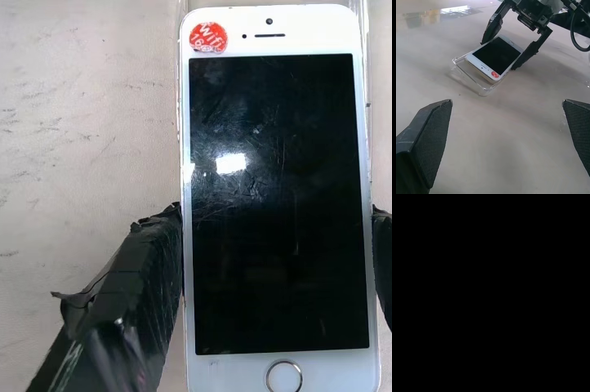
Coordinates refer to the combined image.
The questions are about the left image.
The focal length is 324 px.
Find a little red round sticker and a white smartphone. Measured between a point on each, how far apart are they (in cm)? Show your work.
Little red round sticker: at (208, 37), depth ≈ 9.5 cm
White smartphone: at (276, 197), depth ≈ 9.2 cm
Gap across the image ≈ 5.1 cm
Depth gap = 9.5 − 9.2 = 0.3 cm
Total distance = √(gap across the image² + depth gap²) = √(5.1² + 0.3²) = 5.1 cm
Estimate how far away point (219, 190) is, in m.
0.092
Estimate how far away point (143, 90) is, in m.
0.102
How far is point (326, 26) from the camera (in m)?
0.096
